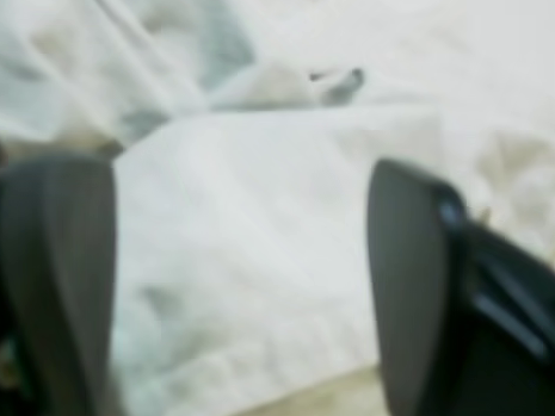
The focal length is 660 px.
Prompt: what is distance between the spot at pixel <229, 0> and the spot at pixel <8, 303>
(Unit: meters) Leave out the unit.
Response: 0.207

Prompt: what is distance between the spot at pixel <177, 134> and the spot at pixel <128, 136>
(Unit: meters) Leave out the unit.
Response: 0.031

Prompt: what is distance between the spot at pixel <423, 395> and the spot at pixel <242, 53>
(Unit: meters) Leave out the unit.
Response: 0.188

Prompt: What's the range from the camera to the spot at pixel <229, 0> (meters)? Leave out the unit.
Response: 0.263

Prompt: Which is farther away in this picture, the spot at pixel <242, 53> or the spot at pixel <177, 134>?
Response: spot at pixel <242, 53>

Prompt: Less than 0.6 m from the camera: is that where the spot at pixel <522, 56> is?
Response: yep

